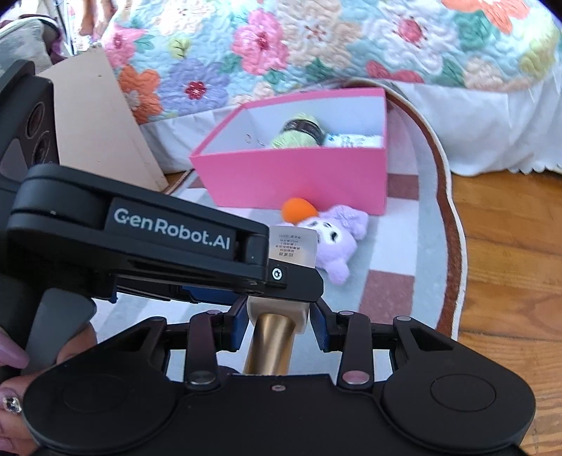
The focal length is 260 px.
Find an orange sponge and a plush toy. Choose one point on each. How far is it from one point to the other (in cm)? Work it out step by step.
Orange sponge: pixel (297, 209), depth: about 34.5 cm
Plush toy: pixel (338, 227), depth: about 29.9 cm
Offset in the image plane: about 5.1 cm
Depth offset = 34.5 - 29.9 = 4.6 cm
Straight-line distance = sqrt(offset in the image plane^2 + depth offset^2) = sqrt(5.1^2 + 4.6^2) = 6.9 cm
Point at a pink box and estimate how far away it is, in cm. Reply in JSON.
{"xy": [242, 173], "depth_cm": 36.7}
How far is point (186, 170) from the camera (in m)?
0.611
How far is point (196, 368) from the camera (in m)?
0.060
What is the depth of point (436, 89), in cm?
30.5
